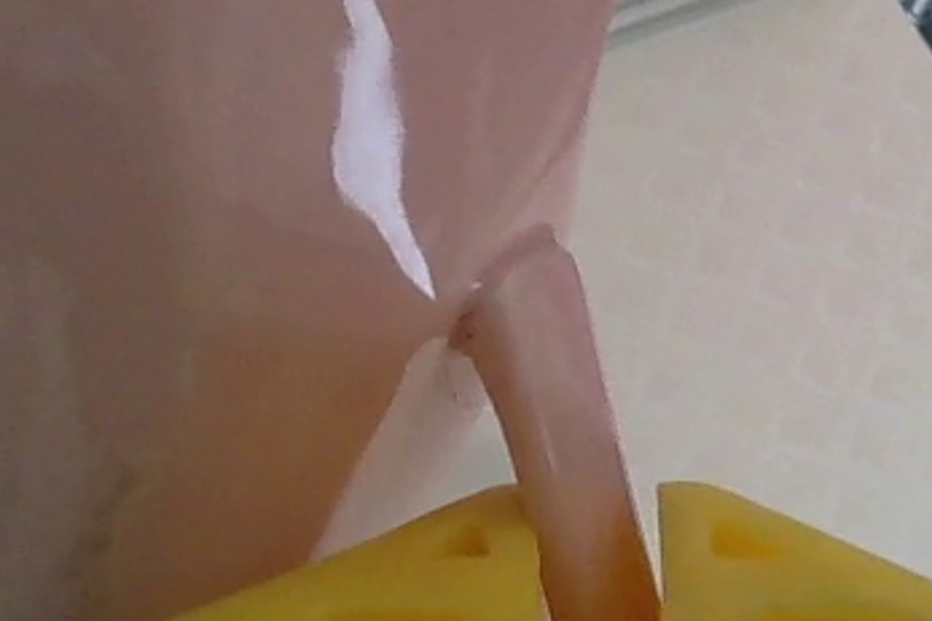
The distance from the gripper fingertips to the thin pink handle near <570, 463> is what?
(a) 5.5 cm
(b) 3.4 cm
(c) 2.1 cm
c

